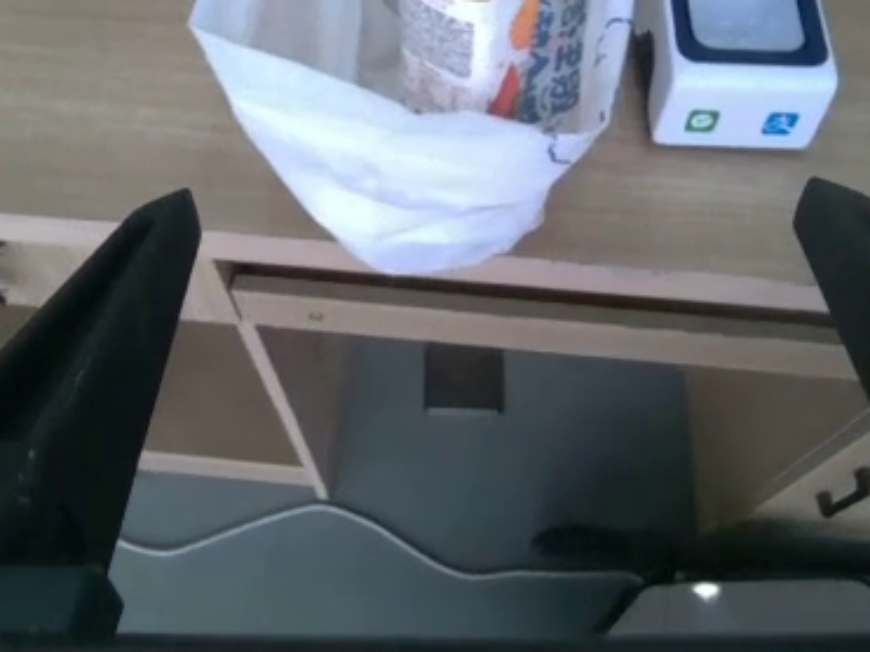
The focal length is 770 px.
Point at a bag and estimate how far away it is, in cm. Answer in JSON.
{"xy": [374, 137], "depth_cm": 36.3}
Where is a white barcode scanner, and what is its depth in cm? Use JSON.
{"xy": [744, 38], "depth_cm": 43.6}
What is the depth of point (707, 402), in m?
1.056
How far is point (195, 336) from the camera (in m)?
1.048
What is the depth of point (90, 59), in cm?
50.1
